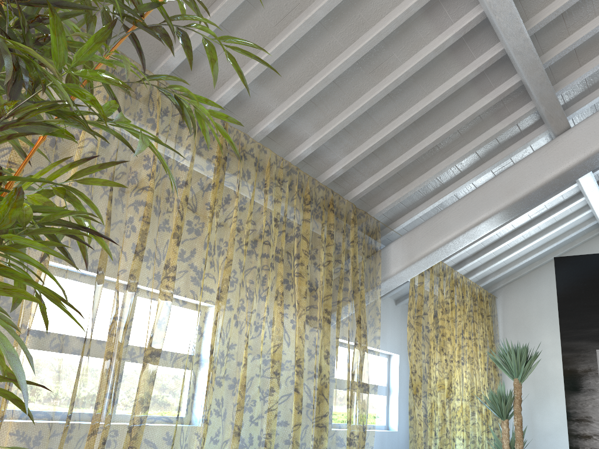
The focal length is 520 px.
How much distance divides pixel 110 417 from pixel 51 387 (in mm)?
3849

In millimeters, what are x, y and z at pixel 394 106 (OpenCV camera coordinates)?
(710, -881, 3877)

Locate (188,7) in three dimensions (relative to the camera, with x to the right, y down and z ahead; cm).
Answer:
(-60, -117, 279)

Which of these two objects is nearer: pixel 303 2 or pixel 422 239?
pixel 303 2

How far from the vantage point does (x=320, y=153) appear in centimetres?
406

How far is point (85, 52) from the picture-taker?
0.88 meters

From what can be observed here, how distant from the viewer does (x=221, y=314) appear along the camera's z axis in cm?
1170

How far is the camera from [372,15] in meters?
3.18

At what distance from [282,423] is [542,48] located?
20.4 ft

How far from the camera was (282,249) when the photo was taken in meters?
12.6

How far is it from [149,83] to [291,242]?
25.9ft

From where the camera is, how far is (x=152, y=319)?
768cm

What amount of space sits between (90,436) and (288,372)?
4.96 metres

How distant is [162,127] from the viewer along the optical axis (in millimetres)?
8015

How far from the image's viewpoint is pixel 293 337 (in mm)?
8252

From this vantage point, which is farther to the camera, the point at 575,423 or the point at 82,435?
the point at 82,435

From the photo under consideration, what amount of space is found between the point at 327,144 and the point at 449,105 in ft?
3.30

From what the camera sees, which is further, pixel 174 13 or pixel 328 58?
pixel 328 58

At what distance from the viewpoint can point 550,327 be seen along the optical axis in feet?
22.6

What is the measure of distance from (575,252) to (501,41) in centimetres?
455

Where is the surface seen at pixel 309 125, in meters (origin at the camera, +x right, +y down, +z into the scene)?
(0.07, -0.72, 3.78)

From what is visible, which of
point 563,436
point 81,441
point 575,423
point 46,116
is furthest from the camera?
point 46,116

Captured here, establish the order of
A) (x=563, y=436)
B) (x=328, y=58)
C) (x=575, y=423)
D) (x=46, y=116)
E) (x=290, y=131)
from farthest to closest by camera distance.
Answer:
(x=46, y=116)
(x=563, y=436)
(x=575, y=423)
(x=290, y=131)
(x=328, y=58)
